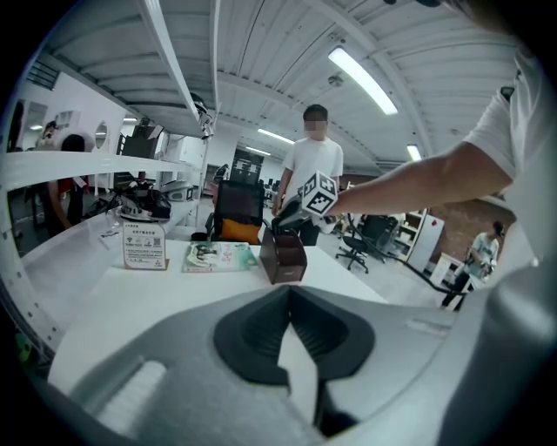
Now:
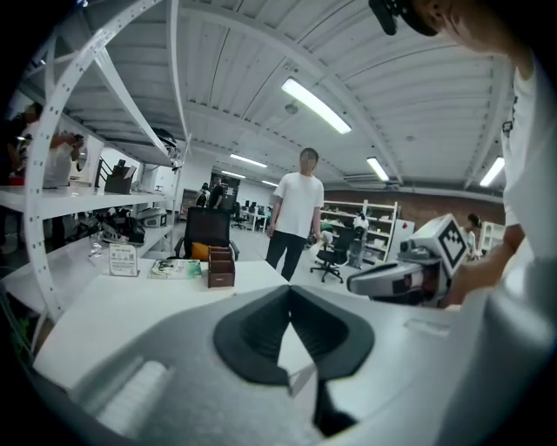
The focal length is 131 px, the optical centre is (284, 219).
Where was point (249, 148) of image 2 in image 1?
[278, 123]
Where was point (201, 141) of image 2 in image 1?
[226, 115]
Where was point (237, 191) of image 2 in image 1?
[260, 168]
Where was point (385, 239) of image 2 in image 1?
[412, 233]
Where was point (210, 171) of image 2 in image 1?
[234, 146]
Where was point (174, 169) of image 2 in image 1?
[204, 138]
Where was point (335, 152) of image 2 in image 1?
[372, 134]
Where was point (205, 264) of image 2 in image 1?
[258, 249]
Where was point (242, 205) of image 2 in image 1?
[265, 183]
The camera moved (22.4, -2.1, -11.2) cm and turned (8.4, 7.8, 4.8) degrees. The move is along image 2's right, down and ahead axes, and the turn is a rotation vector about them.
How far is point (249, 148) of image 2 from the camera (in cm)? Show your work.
In image 1: (278, 123)
Lens distortion: too large to triangulate
Depth by eye ~ 381.2 cm
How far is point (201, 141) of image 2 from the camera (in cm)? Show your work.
In image 1: (226, 115)
Lens distortion: too large to triangulate
Depth by eye ~ 355.5 cm
